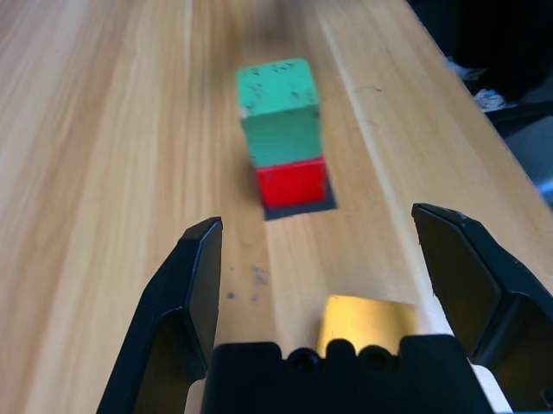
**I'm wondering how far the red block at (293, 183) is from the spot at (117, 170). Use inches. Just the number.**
5.9

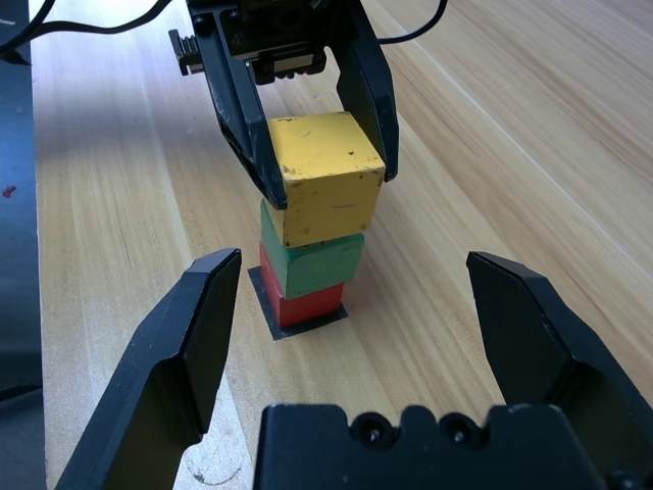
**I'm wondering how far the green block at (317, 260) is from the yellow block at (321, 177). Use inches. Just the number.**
2.1

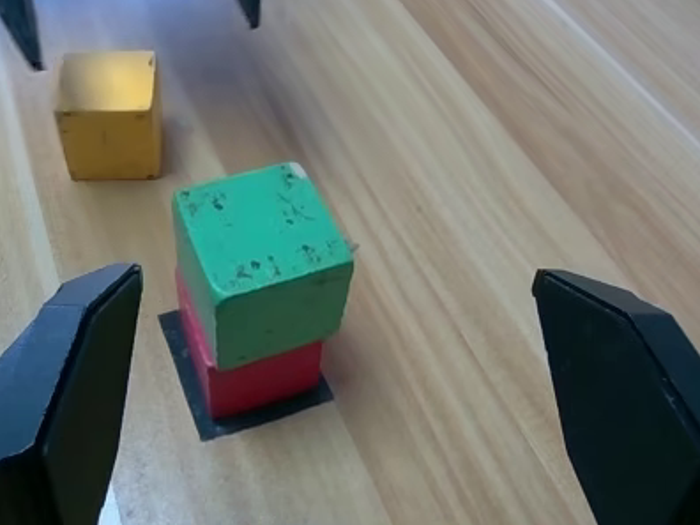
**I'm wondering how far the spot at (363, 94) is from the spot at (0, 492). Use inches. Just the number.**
12.0

